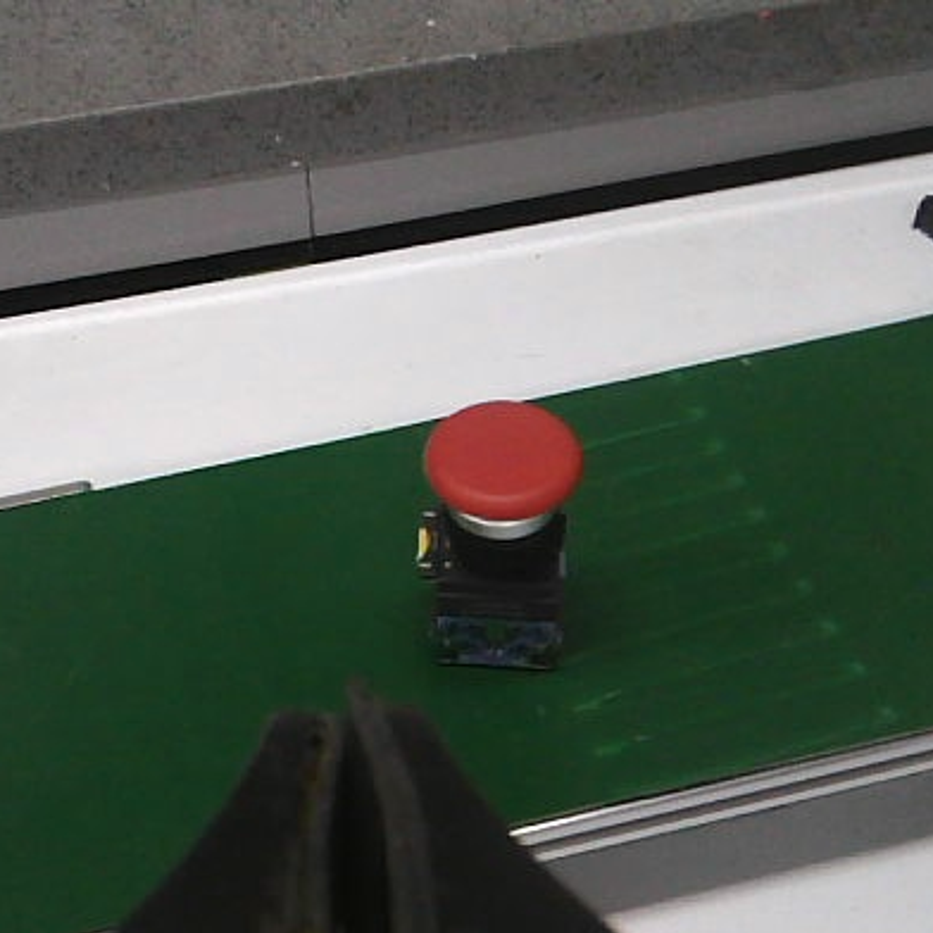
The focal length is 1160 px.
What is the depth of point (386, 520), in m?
0.371
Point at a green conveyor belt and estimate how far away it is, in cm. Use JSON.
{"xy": [836, 536], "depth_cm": 35.3}
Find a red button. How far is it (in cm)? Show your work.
Location: (503, 458)
Edges: (424, 461), (581, 461)
Apparent size = 581 - 424 = 157 px
Actual size ≈ 3.7 cm
Depth = focal length · actual size / apparent size = 1160 · 3.7 / 157 = 27.3 cm
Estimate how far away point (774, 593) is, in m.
0.342
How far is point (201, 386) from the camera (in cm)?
51.2
